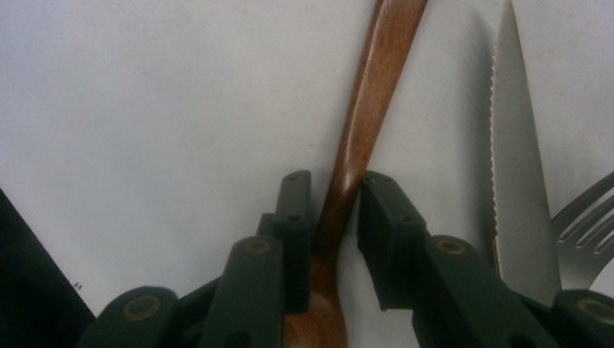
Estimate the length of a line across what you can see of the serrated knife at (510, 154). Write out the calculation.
Physical span ≈ 1.5 cm
Edge pixels: (491, 158), (538, 150)
Span in pixels = √((538 - 491)² + (158 - 150)²) = 48 px
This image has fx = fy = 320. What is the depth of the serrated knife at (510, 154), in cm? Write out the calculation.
Distance from the camera = focal length × physical span / span in pixels = 320 × 1.5 / 48 = 10.0 cm
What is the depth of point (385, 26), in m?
0.10
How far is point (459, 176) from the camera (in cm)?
10.7
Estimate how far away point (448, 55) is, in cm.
10.4
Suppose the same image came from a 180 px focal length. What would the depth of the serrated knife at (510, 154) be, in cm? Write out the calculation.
Distance from the camera = focal length × physical span / span in pixels = 180 × 1.5 / 48 = 5.6 cm
